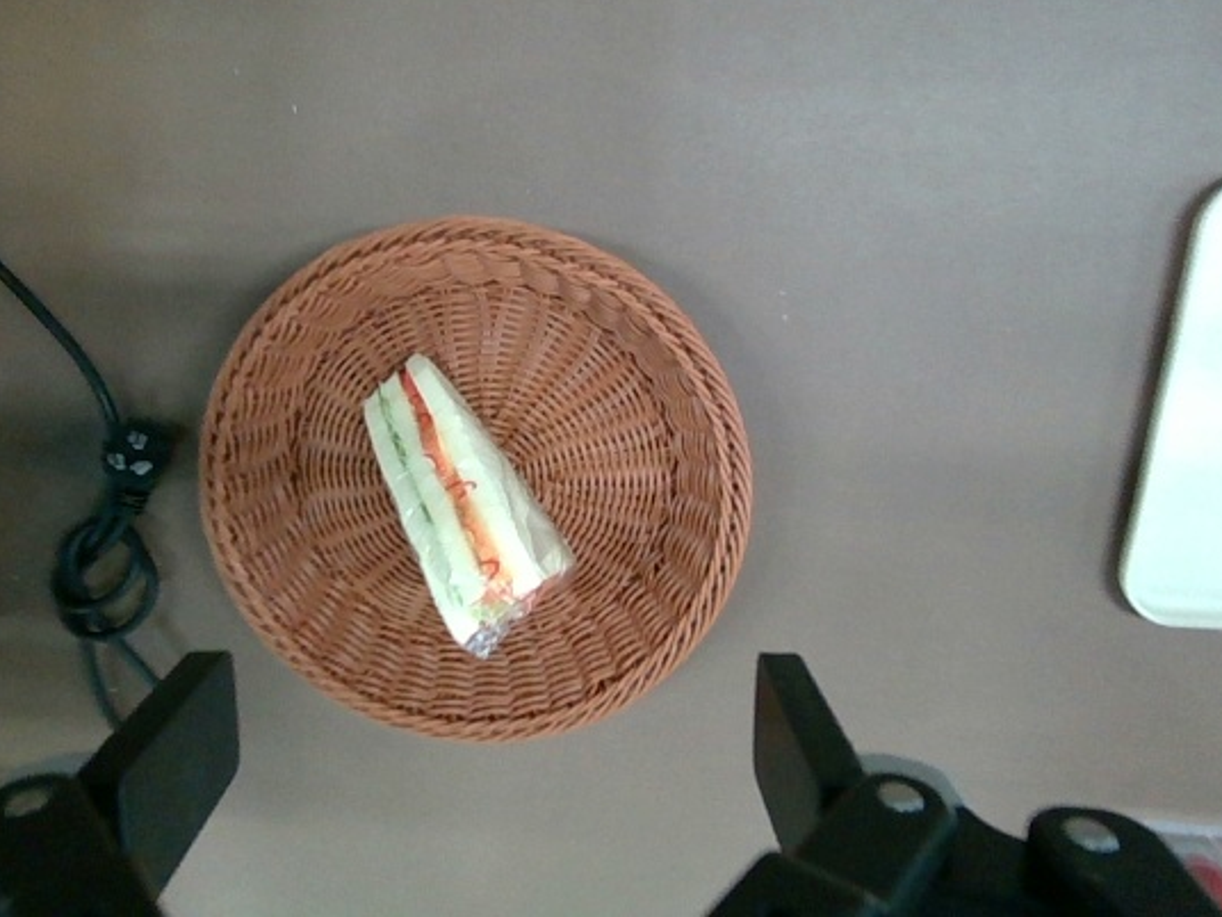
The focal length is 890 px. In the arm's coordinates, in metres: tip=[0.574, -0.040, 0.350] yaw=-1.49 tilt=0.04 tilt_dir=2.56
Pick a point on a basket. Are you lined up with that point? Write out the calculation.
Basket: at (290, 370)
Going straight down, the gripper lands at: (559, 356)
Offset right in the image ≈ -0.147 m
Offset up in the image ≈ -0.004 m
Image right, in the arm's axes = (cos(yaw), sin(yaw)) = (cos(-1.49), sin(-1.49)) = (0.081, -0.997)
Image up, in the arm's axes = (-sin(yaw), cos(yaw)) = (0.997, 0.081)
Move = offset right × image right + offset up × image up = -0.147 × (0.081, -0.997) + (-0.004) × (0.997, 0.081) = (-0.016, 0.146) m
Goal = tip + move = (0.574, -0.040) + (-0.016, 0.146) = (0.558, 0.106) m
Distance to move = √((-0.016)² + 0.146²) = 0.147 m
Lined up (within 0.02 m)? 0.147 ≥ 0.02, so no
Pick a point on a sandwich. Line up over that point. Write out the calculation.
Sandwich: at (463, 500)
Going straight down, the gripper lands at: (559, 356)
Offset right in the image ≈ -0.045 m
Offset up in the image ≈ -0.057 m
Image right, in the arm's axes = (cos(yaw), sin(yaw)) = (cos(-1.49), sin(-1.49)) = (0.081, -0.997)
Image up, in the arm's axes = (-sin(yaw), cos(yaw)) = (0.997, 0.081)
Move = offset right × image right + offset up × image up = -0.045 × (0.081, -0.997) + (-0.057) × (0.997, 0.081) = (-0.060, 0.040) m
Goal = tip + move = (0.574, -0.040) + (-0.060, 0.040) = (0.514, 0.000) m
Distance to move = √((-0.060)² + 0.040²) = 0.072 m
Lined up already (within 0.02 m)? 0.072 ≥ 0.02, so no
